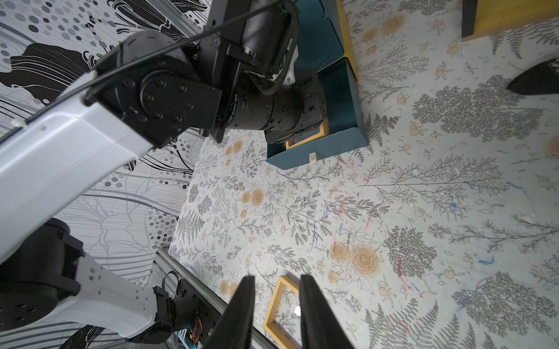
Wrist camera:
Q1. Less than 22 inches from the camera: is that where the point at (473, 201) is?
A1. yes

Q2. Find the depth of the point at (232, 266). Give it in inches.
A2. roughly 18.4 inches

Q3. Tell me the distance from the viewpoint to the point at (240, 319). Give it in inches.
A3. roughly 2.6 inches

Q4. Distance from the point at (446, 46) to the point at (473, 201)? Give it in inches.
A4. roughly 9.2 inches

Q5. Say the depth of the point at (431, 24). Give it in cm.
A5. roughly 33.5 centimetres

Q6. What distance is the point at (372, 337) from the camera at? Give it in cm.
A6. roughly 27.0 centimetres

